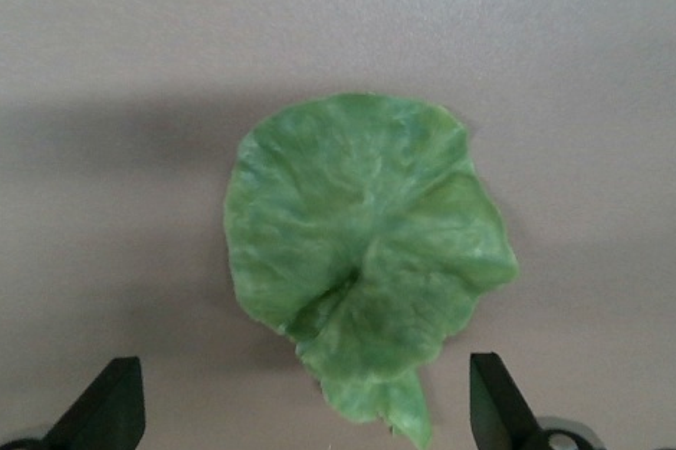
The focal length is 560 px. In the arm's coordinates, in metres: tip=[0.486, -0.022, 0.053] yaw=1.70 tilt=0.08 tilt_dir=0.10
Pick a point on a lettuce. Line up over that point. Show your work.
Lettuce: pixel (361, 245)
Going straight down, the gripper lands at: (315, 287)
Offset right in the picture ≈ 0.018 m
Offset up in the picture ≈ 0.017 m
Picture right, in the arm's axes = (cos(yaw), sin(yaw)) = (cos(1.70), sin(1.70)) = (-0.129, 0.992)
Picture up, in the arm's axes = (-sin(yaw), cos(yaw)) = (-0.992, -0.129)
Move = offset right * picture right + offset up * picture up = 0.018 * (-0.129, 0.992) + 0.017 * (-0.992, -0.129) = (-0.019, 0.016) m
Target = tip + move = (0.486, -0.022) + (-0.019, 0.016) = (0.467, -0.006) m
Distance to move = sqrt((-0.019)^2 + 0.016^2) = 0.025 m
Lined up to begin with (within 0.02 m)? 0.025 >= 0.02, so no
